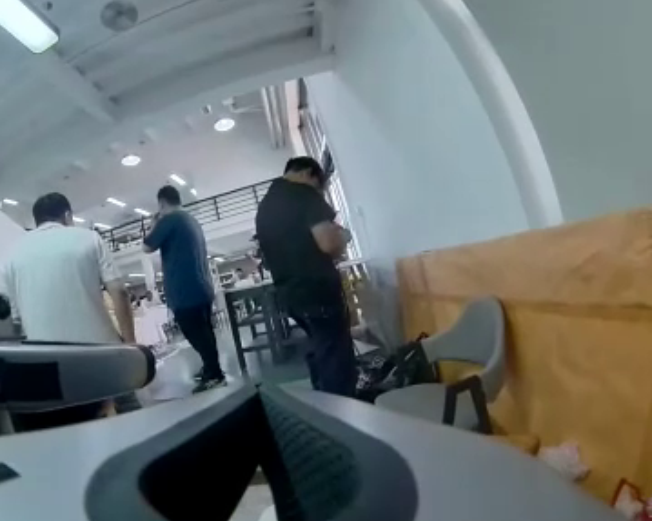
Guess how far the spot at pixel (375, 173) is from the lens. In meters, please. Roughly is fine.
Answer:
2.09
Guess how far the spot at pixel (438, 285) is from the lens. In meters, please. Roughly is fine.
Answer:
1.48
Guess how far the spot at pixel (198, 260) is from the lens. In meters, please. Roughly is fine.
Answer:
2.02
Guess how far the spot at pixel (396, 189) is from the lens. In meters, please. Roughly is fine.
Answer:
1.81
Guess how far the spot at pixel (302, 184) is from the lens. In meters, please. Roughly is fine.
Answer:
1.32
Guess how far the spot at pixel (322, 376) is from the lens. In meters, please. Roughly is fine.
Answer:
1.40
